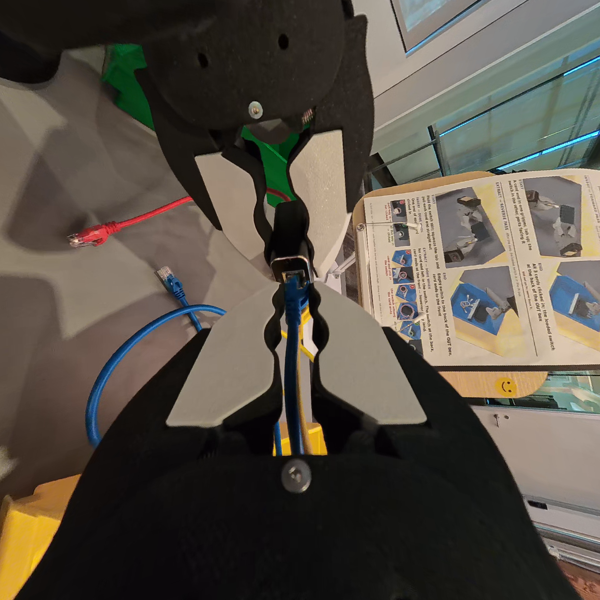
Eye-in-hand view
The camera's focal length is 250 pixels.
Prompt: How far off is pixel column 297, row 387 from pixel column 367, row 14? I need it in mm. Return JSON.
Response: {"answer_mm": 3407}

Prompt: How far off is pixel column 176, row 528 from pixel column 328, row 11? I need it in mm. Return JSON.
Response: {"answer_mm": 144}

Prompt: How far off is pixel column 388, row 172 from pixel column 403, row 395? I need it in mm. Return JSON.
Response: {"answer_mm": 4980}

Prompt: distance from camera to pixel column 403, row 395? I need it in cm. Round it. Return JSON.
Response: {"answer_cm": 7}

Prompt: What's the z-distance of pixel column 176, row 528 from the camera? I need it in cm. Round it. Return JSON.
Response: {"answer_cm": 4}

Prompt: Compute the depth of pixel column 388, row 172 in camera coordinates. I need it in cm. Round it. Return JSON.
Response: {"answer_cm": 429}

